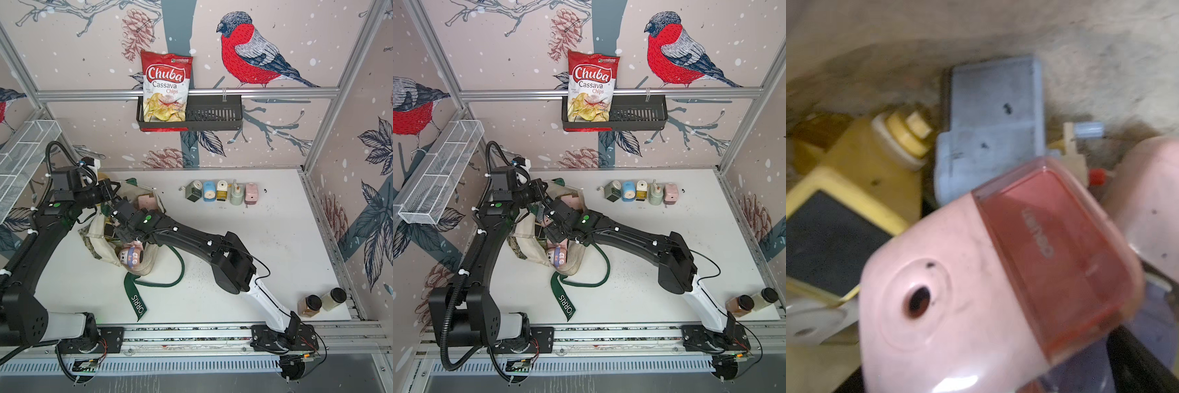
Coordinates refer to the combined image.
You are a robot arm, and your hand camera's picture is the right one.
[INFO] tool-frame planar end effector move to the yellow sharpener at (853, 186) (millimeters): left by 60 and up by 55
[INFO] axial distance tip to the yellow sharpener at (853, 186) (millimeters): 17
